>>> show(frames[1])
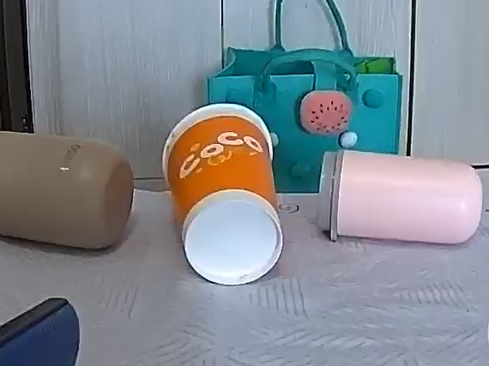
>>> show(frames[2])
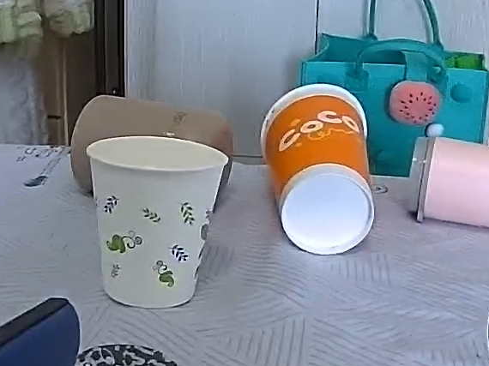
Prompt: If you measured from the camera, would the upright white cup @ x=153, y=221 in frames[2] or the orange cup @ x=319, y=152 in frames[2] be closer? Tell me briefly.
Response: The upright white cup is closer to the camera.

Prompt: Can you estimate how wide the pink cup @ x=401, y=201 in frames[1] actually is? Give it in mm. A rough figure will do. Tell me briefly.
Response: roughly 62 mm

